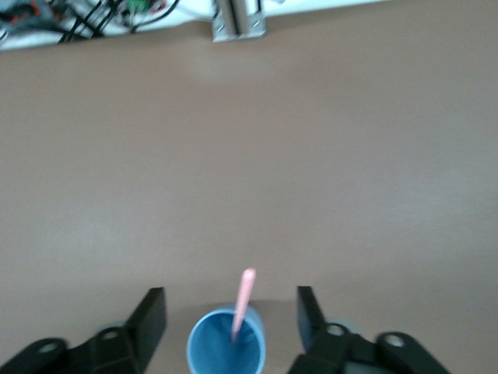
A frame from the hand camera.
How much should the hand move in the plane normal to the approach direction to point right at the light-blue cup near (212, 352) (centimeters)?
3.2 cm to the left; 14.5 cm down
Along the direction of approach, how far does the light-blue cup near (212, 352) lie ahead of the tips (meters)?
0.159 m
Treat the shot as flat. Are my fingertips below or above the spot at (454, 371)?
above
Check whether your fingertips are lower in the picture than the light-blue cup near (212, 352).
no
